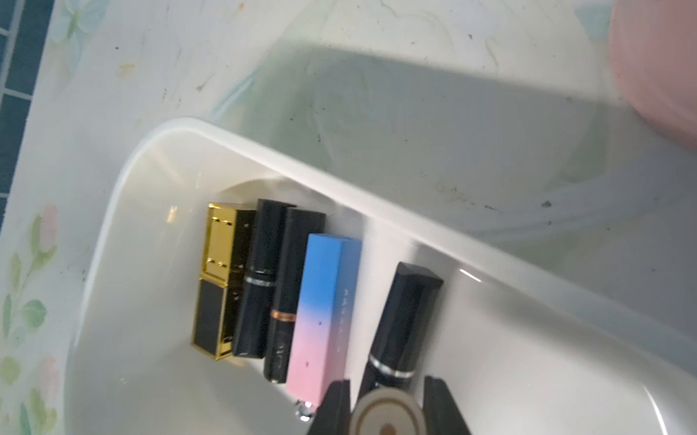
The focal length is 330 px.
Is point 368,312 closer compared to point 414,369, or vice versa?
point 414,369

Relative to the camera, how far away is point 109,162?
307 millimetres

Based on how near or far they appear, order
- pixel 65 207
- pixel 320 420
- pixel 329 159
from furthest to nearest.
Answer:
pixel 65 207 > pixel 329 159 > pixel 320 420

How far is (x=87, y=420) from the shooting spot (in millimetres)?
179

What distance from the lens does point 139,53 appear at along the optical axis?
29.3 cm

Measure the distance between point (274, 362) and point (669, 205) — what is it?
174 millimetres

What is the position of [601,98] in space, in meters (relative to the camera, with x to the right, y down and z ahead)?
(0.098, -0.043, 0.118)

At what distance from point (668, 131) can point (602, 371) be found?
0.082m

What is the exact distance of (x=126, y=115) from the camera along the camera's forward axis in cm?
29.7

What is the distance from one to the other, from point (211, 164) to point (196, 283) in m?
0.076

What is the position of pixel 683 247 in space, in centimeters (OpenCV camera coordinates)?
(11.5, 0.9, 10.3)

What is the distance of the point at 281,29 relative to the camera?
0.687ft

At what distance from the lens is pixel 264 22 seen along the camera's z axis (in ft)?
0.715

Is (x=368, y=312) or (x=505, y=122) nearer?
(x=505, y=122)

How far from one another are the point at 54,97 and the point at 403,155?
1.318 ft

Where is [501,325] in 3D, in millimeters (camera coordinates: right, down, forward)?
(63, 41, 132)

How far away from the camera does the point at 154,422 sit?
0.638 ft

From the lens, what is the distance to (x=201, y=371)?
220 mm

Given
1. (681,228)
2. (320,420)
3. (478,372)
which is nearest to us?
(320,420)

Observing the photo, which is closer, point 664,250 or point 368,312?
point 664,250

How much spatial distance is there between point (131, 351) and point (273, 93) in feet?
0.514

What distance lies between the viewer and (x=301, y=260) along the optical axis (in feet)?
0.540

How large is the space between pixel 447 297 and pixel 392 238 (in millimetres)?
35
